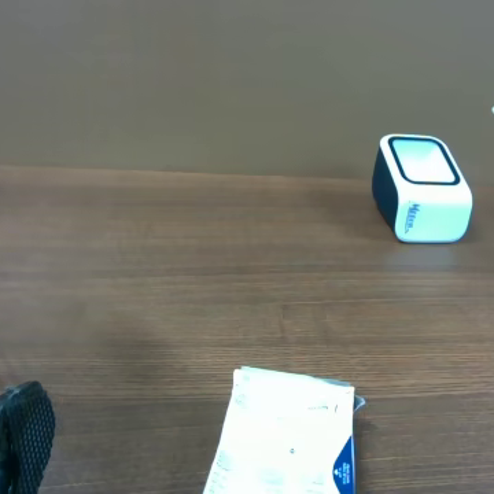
How wide is the scanner where the fingers would close on it in m?
Answer:
0.113
I want to know how far the scanner at (423, 188) is from the white packet at (290, 432). In m, please.
Answer:
0.322
Is it the scanner or the white packet that's farther from the camera?
Answer:
scanner
